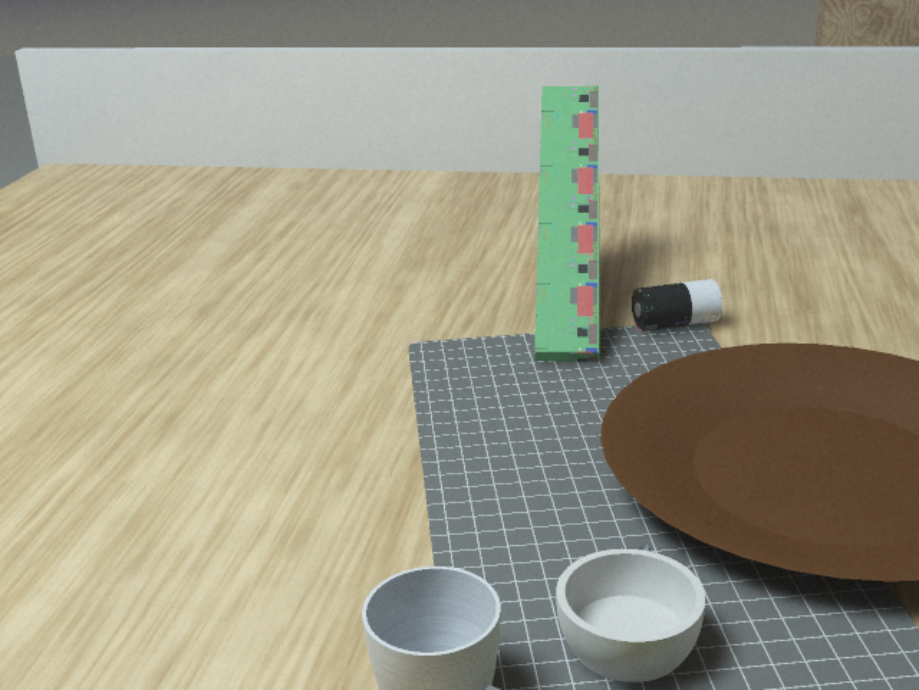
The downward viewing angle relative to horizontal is 26°.
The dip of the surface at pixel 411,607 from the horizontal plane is 84°.
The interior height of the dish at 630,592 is 2.3 cm.
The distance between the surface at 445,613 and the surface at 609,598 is 8.7 cm.
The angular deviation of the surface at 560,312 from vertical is 54°.
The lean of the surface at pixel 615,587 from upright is 17°.
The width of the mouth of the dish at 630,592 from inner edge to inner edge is 6.1 cm.
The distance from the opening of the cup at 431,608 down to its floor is 4.5 cm.
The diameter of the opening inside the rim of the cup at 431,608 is 5.8 cm.
